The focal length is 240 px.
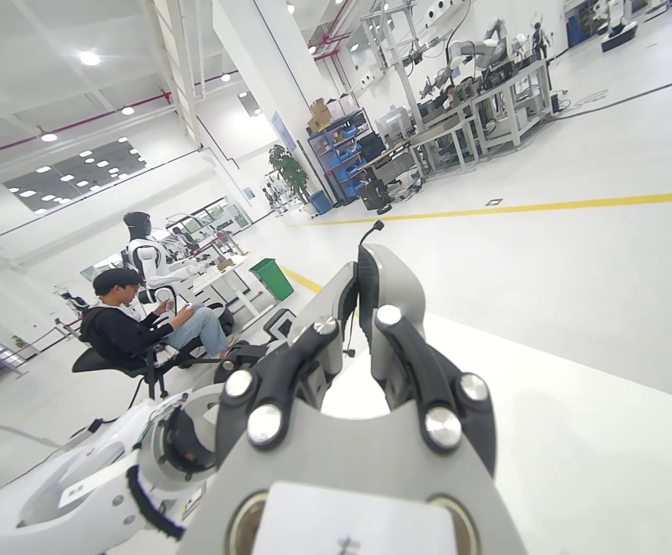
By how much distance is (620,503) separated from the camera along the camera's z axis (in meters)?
0.212

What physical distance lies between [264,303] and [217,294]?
0.795 meters

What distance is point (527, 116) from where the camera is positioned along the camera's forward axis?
329.3 centimetres

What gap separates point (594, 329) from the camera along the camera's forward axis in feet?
3.127

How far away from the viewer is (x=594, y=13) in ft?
14.780

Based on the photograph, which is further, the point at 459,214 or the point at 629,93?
the point at 629,93

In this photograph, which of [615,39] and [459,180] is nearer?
[459,180]

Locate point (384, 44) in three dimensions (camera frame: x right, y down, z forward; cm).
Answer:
(42.2, -323.1, 352.9)

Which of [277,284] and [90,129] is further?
[90,129]

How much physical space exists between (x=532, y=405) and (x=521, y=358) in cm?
6.9

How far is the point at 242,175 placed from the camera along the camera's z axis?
6.711 m

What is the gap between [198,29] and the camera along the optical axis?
4.811 meters

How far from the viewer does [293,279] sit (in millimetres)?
3064

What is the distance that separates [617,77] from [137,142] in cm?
960.0

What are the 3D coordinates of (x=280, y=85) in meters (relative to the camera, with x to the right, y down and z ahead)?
(-1.546, -3.530, 4.758)

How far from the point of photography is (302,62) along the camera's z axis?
4.886 metres

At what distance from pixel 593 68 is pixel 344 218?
521.5 centimetres
